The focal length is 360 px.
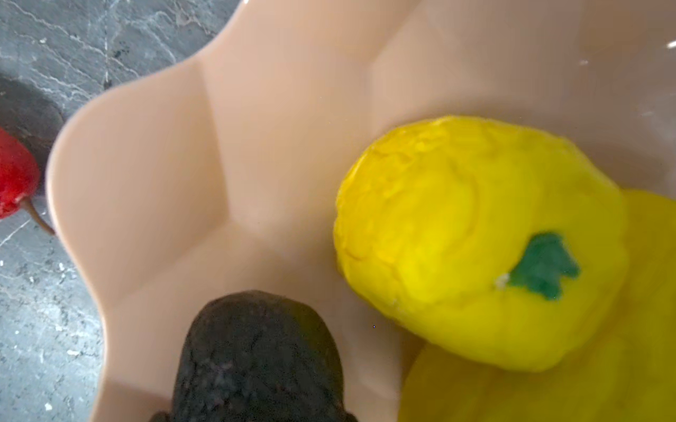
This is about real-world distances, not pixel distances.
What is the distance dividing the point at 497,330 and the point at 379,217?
0.124ft

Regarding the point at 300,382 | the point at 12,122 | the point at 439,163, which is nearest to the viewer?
the point at 300,382

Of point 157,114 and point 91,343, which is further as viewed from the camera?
point 91,343

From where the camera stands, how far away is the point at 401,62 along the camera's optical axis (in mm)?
123

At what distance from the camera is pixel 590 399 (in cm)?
9.9

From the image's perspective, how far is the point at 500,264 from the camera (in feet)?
0.305

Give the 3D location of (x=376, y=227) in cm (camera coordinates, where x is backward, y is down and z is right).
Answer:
(-10.1, 0.4, 0.9)

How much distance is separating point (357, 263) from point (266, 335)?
39mm

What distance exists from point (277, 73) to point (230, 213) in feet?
0.144

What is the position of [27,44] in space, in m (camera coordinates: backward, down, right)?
(-0.128, -0.067, -0.131)

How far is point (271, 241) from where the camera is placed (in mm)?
125

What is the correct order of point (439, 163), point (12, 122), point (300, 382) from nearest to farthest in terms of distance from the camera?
point (300, 382)
point (439, 163)
point (12, 122)

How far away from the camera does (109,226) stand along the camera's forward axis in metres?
0.083

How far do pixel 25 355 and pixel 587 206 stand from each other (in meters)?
0.204

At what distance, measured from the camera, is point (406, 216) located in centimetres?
9.7

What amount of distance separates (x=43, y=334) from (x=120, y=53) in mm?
118

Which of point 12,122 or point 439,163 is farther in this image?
point 12,122

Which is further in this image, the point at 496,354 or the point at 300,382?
the point at 496,354

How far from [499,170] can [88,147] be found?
0.099 meters

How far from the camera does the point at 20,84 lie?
0.128 m

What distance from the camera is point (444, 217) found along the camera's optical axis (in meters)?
0.093

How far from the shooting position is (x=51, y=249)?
0.130m

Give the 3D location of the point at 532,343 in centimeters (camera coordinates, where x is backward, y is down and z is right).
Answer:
(-9.8, 3.1, 4.6)
